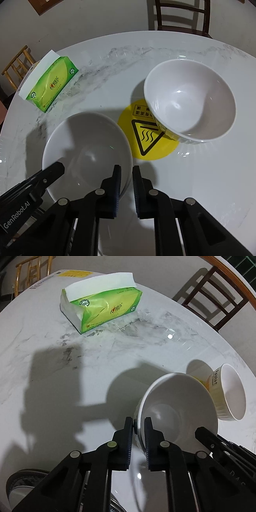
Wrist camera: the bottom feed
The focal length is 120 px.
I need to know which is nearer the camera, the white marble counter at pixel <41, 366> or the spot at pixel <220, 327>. white marble counter at pixel <41, 366>
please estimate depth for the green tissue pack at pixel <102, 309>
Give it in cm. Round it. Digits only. 16
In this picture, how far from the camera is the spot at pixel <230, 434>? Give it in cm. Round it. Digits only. 20
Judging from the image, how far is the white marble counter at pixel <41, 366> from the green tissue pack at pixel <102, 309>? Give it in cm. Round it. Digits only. 13
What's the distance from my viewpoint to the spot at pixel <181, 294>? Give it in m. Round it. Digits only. 0.67
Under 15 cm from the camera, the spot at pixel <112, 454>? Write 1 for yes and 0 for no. 1
